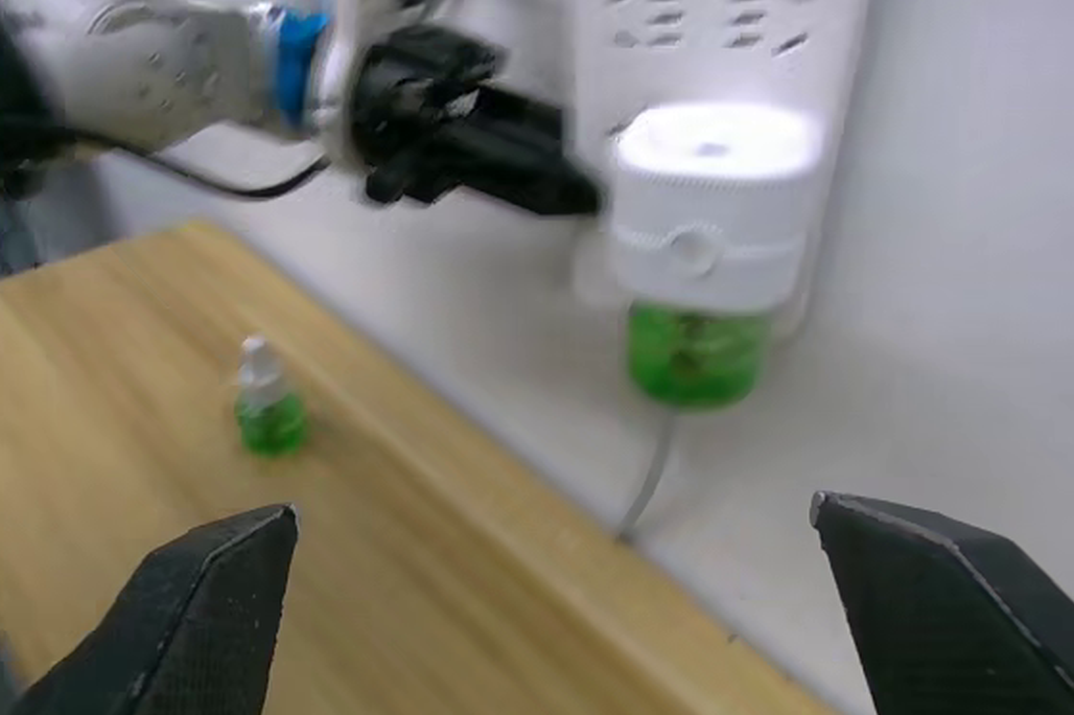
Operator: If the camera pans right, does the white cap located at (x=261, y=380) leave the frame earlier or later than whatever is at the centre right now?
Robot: earlier
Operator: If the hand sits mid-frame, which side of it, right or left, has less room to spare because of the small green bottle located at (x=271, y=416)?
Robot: left
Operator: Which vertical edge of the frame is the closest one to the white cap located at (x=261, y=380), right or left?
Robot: left
